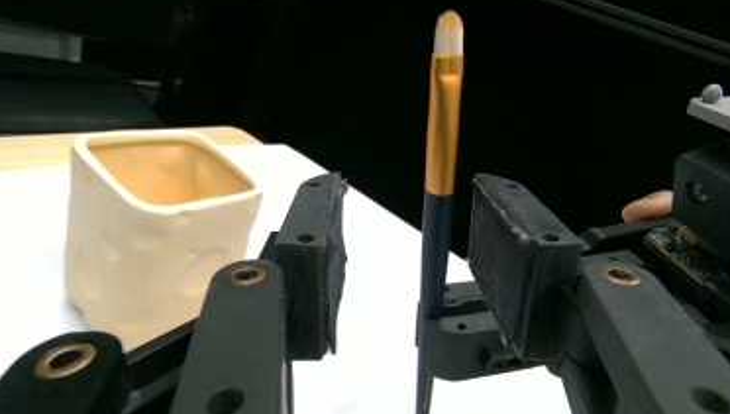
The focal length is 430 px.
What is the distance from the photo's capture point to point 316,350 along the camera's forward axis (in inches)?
3.36

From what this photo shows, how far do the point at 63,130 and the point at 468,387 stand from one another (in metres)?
0.957

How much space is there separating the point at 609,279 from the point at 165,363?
0.077 m

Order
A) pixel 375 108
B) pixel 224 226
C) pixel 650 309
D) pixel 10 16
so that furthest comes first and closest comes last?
1. pixel 375 108
2. pixel 10 16
3. pixel 224 226
4. pixel 650 309

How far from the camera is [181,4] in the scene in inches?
37.21

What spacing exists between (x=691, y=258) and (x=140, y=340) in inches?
10.52

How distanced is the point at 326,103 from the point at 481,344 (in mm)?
1291

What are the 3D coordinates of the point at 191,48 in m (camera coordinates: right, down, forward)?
(-0.413, -0.379, 1.030)

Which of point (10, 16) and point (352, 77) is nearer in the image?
point (10, 16)

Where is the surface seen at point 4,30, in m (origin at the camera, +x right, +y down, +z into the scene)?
(-1.070, -0.525, 1.305)

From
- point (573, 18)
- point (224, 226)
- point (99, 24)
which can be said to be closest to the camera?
point (224, 226)

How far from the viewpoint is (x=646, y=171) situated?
91.7 cm

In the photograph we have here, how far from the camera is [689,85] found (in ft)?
2.817

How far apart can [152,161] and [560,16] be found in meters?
1.003

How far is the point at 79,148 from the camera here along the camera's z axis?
22.2 cm

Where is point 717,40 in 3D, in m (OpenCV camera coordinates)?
(0.712, -0.337, 0.830)

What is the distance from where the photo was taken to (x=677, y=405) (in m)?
0.049

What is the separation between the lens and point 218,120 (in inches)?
59.83

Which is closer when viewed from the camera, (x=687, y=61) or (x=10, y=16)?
(x=10, y=16)

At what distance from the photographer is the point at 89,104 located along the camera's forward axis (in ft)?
3.237

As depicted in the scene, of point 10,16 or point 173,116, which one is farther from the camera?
point 173,116

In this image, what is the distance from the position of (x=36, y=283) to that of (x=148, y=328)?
0.098 m

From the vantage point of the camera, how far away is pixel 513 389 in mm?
346
